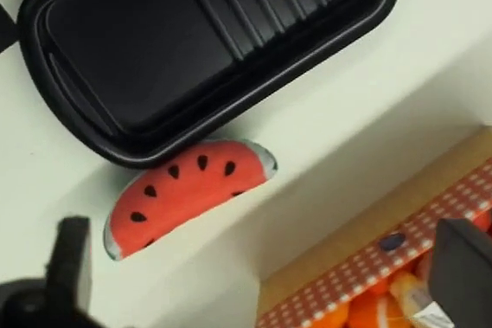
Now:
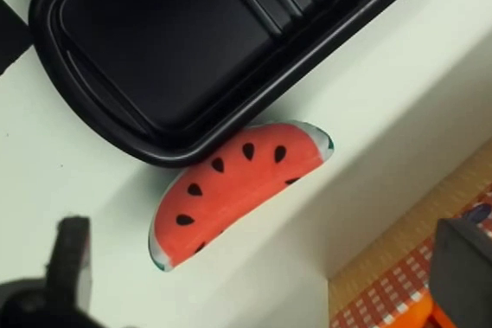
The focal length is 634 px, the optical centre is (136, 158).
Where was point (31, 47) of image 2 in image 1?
[16, 43]
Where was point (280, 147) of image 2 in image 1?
[230, 162]
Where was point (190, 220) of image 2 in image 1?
[143, 218]
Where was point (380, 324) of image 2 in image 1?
[299, 327]
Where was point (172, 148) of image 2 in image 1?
[134, 151]
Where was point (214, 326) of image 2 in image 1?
[153, 314]
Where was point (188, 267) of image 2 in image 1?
[137, 260]
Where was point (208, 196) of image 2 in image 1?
[162, 198]
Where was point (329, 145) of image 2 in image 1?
[273, 166]
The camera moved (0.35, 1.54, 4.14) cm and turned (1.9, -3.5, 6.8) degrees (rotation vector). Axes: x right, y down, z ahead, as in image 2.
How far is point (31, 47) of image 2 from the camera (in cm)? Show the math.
Match in image 1: (16, 43)
Lens distortion: small
With the camera's turn undone = (16, 43) rotated by (-1.9, 3.5, -6.8) degrees = (45, 78)
Parallax in y = 78 - 47 = 31 px
Pixels from centre = 78 - 158 = -80 px
Depth = (focal length × move down - pixels from centre × move ahead) / parallax = (634 × 1.54 - (-80) × 4.14) / 31 = (976.36 - (-331.2)) / 31 = 1307.56 / 31 = 42.2 cm
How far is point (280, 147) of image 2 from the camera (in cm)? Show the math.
Match in image 1: (230, 162)
Lens distortion: small
With the camera's turn undone = (230, 162) rotated by (-1.9, 3.5, -6.8) degrees = (271, 170)
Parallax in y = 170 - 147 = 23 px
Pixels from centre = 170 - 158 = 12 px
Depth = (focal length × move down - pixels from centre × move ahead) / parallax = (634 × 1.54 - 12 × 4.14) / 23 = (976.36 - 49.68) / 23 = 926.68 / 23 = 40.3 cm
